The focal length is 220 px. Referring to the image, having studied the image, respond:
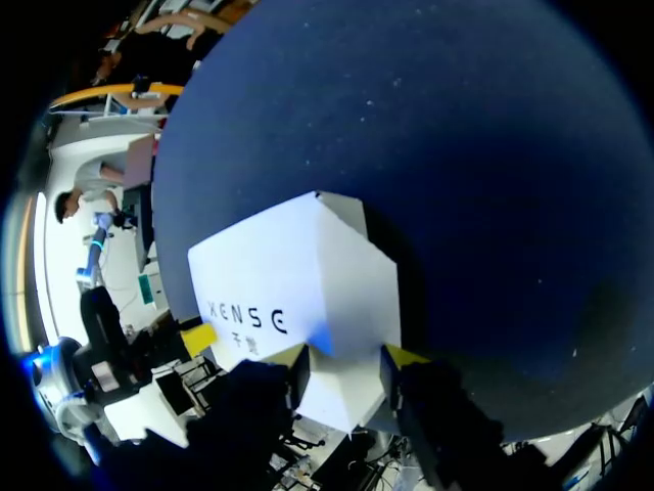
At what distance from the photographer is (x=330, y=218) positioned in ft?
0.312

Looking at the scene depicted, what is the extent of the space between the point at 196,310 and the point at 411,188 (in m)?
0.406

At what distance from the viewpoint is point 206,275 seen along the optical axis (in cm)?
17.0

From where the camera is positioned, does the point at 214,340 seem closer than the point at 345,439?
Yes

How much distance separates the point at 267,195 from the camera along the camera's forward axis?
169 mm

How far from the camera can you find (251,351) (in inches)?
5.74

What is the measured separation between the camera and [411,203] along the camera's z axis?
11.0 centimetres

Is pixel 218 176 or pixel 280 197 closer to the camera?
pixel 280 197

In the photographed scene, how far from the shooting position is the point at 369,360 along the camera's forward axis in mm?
108

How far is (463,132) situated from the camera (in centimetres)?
8.6

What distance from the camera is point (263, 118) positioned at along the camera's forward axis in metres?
0.158

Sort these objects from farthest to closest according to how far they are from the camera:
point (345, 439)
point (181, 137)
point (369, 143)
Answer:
point (345, 439) → point (181, 137) → point (369, 143)

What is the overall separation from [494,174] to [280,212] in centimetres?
11.4

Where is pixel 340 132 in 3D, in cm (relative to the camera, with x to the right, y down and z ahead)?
(-0.1, -8.6, 12.3)

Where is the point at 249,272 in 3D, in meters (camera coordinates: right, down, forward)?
(-0.058, 0.006, 0.127)

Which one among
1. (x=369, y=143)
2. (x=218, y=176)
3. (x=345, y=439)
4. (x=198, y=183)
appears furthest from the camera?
(x=345, y=439)

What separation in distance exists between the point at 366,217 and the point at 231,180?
16.2 centimetres

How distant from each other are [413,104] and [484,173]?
0.057 m

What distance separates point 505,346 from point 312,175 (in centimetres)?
16.8

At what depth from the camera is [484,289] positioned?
0.096m

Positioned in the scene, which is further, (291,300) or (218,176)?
(218,176)

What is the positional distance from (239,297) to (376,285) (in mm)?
97

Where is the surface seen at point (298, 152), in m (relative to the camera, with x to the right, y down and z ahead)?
(-0.032, -0.082, 0.143)
